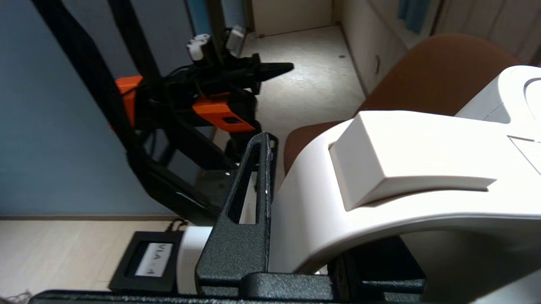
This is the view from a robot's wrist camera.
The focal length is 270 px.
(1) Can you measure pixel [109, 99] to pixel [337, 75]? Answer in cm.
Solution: Roughly 226.5 cm.
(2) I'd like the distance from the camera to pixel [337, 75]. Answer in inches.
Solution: Pixel [337, 75] sits about 90.4 in away.
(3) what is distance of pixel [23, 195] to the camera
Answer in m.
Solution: About 1.278 m from the camera.
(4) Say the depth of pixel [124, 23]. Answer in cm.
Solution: It's roughly 23.5 cm from the lens.
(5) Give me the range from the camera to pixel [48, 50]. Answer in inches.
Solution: I'd estimate 29.3 in.
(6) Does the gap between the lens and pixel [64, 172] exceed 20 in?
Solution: Yes
